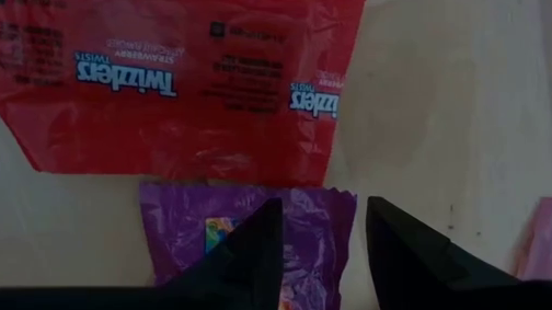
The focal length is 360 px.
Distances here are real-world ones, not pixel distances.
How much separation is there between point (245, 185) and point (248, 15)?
5.1 centimetres

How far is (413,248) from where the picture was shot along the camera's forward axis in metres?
0.071

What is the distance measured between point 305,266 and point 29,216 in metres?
0.093

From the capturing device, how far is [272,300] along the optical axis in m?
0.085

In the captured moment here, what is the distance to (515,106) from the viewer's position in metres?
0.119

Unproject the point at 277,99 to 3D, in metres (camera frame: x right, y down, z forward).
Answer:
(0.001, -0.016, 0.104)

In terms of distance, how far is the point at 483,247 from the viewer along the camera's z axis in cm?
13.7

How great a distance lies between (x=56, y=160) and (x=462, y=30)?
0.425 ft

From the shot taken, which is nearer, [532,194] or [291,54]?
[291,54]

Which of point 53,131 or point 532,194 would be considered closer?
point 53,131

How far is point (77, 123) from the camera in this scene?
0.341 ft

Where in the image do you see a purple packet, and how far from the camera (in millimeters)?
(306, 220), 116 millimeters

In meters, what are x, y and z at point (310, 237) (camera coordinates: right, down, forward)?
(0.011, 0.027, 0.117)

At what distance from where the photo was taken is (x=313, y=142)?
11.2 cm

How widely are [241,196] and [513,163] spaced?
0.098 m

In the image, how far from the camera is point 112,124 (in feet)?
0.338

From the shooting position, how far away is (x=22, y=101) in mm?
98

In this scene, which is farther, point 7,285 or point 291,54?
point 7,285
